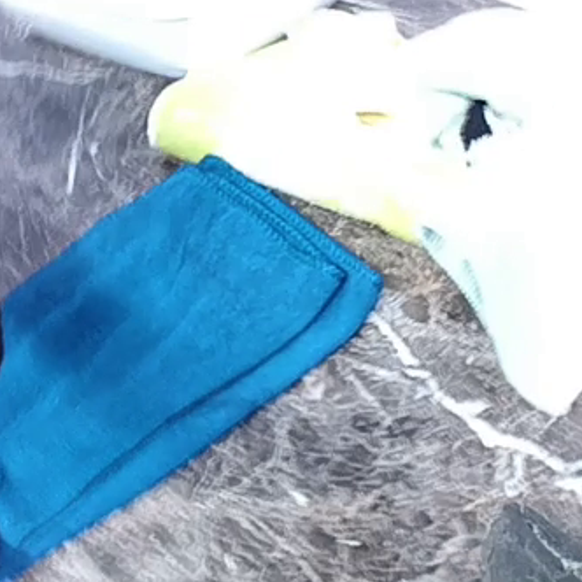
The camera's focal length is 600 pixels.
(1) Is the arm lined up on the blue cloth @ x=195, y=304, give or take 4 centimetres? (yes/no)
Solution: No
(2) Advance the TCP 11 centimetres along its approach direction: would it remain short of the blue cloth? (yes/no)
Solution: Yes
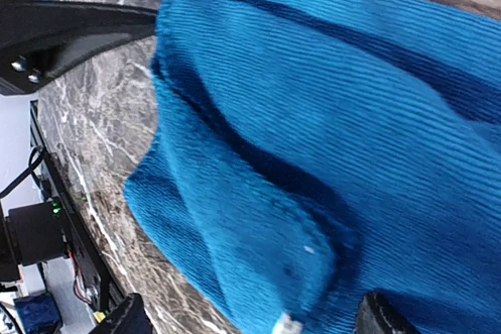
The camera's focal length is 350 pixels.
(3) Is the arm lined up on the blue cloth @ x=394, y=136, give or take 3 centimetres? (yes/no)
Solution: No
